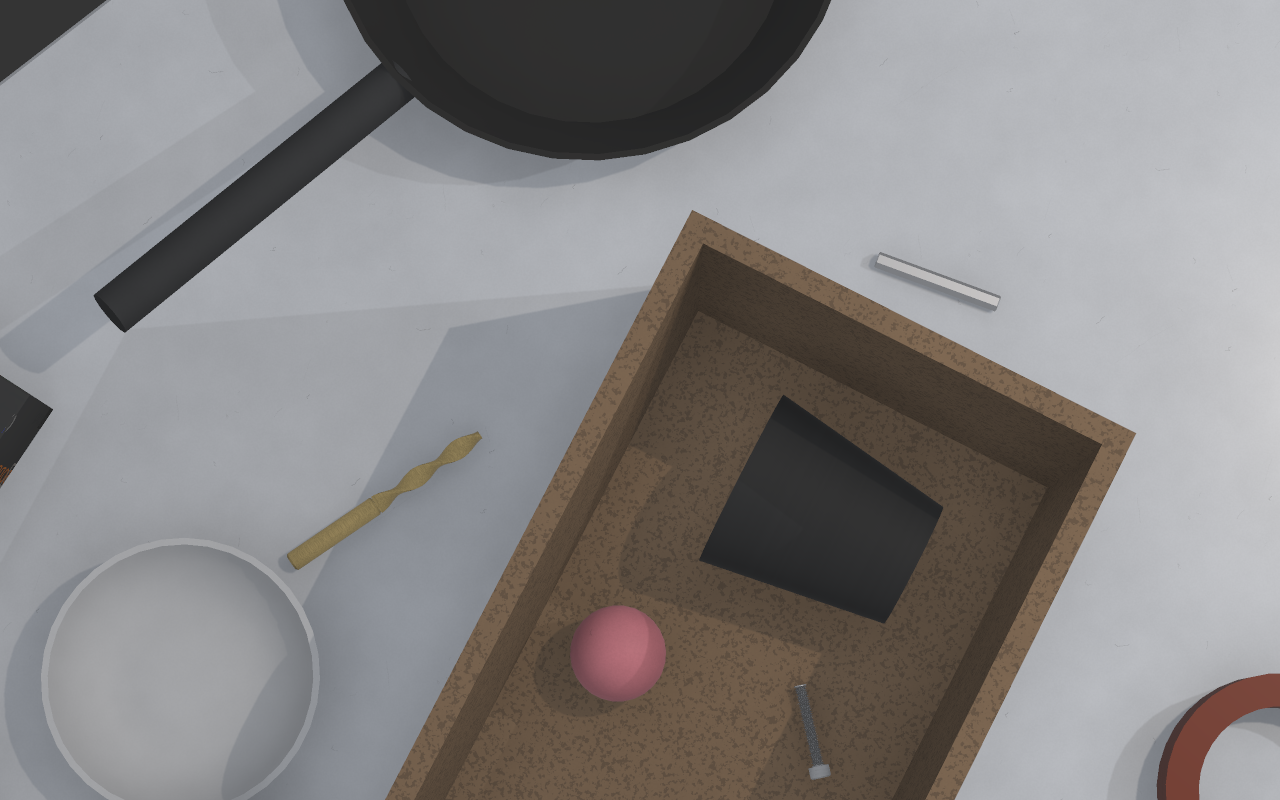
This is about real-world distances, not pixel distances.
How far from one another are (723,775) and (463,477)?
18.1cm

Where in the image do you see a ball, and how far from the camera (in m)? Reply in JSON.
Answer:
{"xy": [618, 653], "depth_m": 1.282}

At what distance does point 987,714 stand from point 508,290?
33.0 centimetres

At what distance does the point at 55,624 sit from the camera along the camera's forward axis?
1304mm

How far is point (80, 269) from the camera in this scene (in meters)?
1.354

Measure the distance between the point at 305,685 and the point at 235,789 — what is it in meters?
0.055

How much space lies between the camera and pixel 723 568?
4.222ft

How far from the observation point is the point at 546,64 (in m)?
1.361

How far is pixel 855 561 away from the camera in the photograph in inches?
49.55

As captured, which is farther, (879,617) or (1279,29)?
(1279,29)

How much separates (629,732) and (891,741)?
119 mm

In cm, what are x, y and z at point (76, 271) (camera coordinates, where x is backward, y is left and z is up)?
(-135.3, 26.2, 6.0)

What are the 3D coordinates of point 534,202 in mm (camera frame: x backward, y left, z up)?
(-1356, 49, 92)

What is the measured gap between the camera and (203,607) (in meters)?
1.328

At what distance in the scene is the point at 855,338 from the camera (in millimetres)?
1214

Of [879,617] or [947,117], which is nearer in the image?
[879,617]

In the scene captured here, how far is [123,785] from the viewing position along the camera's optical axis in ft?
4.274
